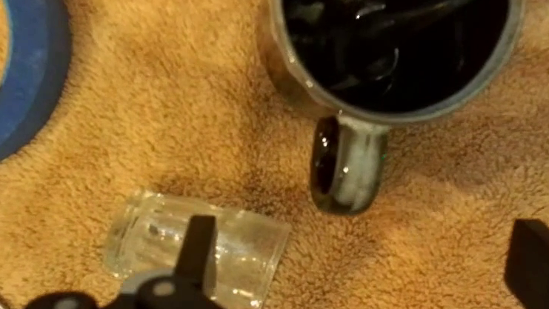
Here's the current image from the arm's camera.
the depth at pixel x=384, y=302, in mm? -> 243 millimeters
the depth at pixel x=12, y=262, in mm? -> 224 millimeters
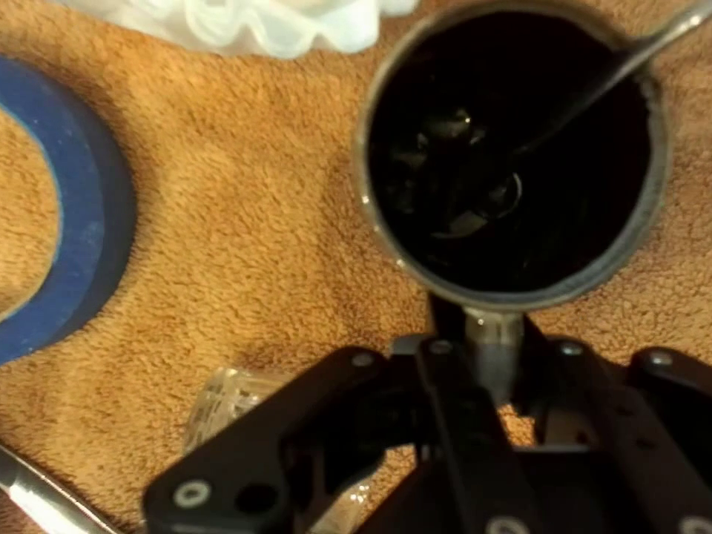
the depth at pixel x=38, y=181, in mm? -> 199 millimeters
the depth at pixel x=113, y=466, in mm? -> 207 millimeters
